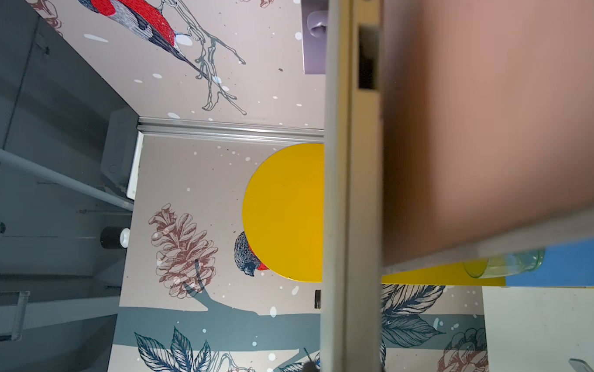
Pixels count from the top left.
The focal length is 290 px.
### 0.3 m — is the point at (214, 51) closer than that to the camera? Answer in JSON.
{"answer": false}

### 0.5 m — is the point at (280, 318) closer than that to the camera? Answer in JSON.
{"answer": false}

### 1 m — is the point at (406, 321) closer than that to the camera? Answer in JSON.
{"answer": true}

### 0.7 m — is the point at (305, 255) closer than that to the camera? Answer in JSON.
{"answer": true}

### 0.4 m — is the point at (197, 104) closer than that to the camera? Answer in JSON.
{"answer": false}

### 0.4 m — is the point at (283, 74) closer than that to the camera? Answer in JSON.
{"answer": false}

